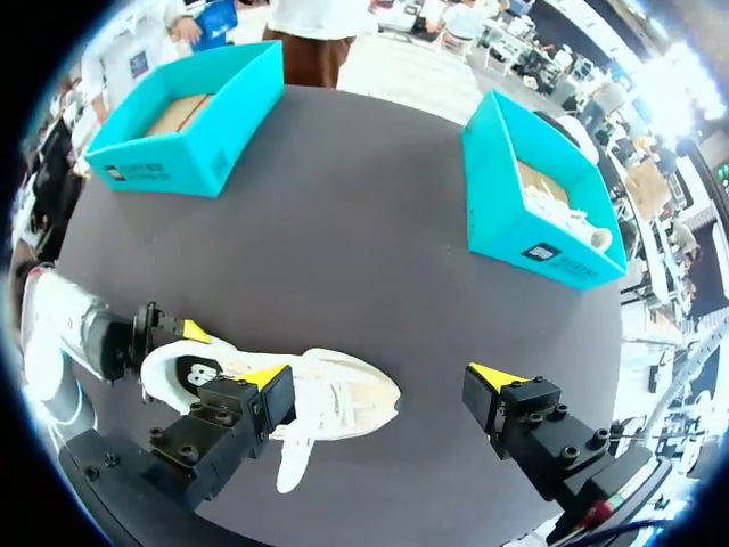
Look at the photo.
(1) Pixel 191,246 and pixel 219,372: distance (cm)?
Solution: 19.2 centimeters
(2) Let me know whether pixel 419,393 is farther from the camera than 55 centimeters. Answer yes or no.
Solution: no
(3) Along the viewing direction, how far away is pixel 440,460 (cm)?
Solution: 27.7 centimeters
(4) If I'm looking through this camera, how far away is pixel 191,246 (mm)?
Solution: 274 millimeters
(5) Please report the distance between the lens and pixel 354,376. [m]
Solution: 0.245 meters
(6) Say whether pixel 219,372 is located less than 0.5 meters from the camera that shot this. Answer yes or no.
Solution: yes
